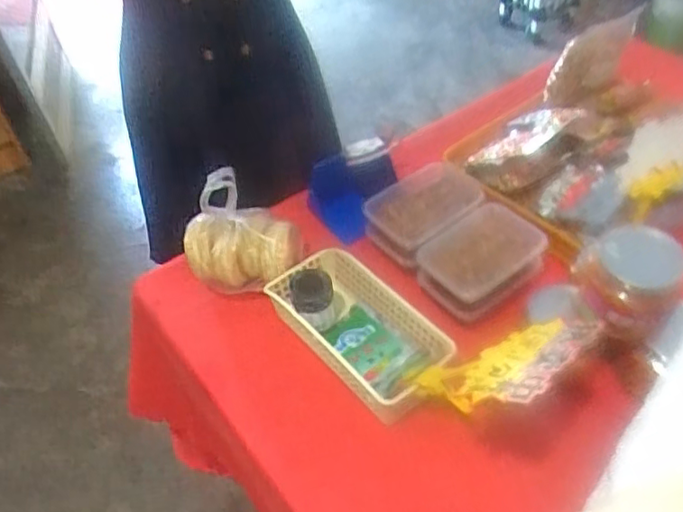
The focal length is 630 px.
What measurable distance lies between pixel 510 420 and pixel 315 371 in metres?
0.259

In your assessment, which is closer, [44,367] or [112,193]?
[44,367]

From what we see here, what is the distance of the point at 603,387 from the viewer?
774mm

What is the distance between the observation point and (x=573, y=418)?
2.487 ft

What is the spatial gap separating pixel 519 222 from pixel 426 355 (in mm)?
260

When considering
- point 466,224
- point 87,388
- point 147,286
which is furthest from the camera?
point 87,388

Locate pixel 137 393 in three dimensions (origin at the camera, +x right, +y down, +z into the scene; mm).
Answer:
(-395, 267, 1241)

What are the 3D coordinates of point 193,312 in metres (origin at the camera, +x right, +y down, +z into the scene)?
(-0.228, 0.087, 0.984)

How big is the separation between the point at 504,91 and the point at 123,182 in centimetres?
175.9

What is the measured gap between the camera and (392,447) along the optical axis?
0.766m

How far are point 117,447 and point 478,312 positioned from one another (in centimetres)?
113.0

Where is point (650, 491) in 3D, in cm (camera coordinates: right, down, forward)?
(22.6, 17.3, 44.9)

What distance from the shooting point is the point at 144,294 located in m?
1.018

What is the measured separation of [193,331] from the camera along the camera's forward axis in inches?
38.45

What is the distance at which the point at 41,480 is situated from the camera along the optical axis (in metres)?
1.609

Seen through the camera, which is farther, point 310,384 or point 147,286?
point 147,286

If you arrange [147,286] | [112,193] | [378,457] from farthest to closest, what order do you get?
[112,193], [147,286], [378,457]

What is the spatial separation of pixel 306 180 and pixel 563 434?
1.875 ft

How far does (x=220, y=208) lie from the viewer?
0.880 metres

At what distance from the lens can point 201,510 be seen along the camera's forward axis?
4.894 feet

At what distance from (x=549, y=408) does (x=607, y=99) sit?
1.955 ft

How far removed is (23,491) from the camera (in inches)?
63.39

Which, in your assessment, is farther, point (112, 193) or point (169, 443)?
point (112, 193)
